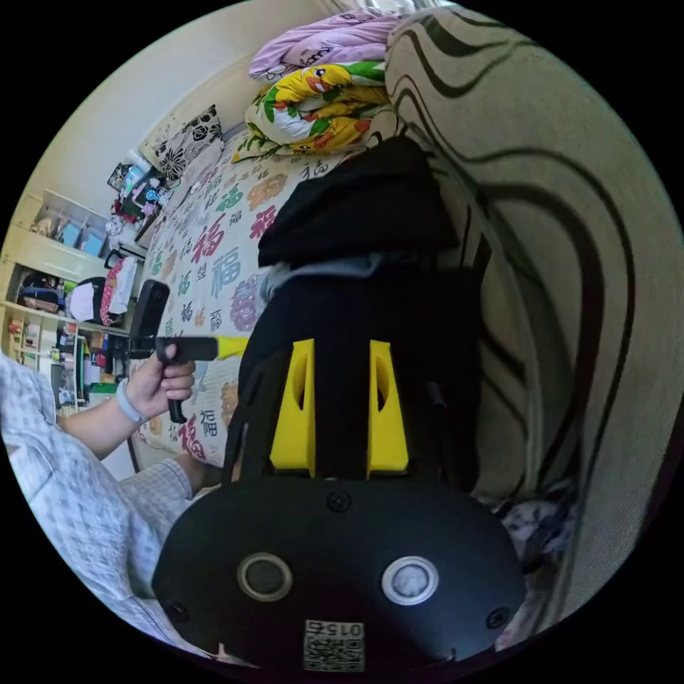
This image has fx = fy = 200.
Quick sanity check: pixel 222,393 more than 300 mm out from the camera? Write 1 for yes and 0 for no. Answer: 1
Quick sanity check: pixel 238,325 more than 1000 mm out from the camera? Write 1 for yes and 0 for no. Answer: 0
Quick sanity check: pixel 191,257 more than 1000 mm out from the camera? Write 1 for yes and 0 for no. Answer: 0
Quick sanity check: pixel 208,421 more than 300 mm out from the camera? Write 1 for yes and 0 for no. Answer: 1
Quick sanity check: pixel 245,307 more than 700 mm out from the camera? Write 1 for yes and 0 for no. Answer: 0
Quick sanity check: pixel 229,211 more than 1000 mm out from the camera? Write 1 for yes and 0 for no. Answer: 0
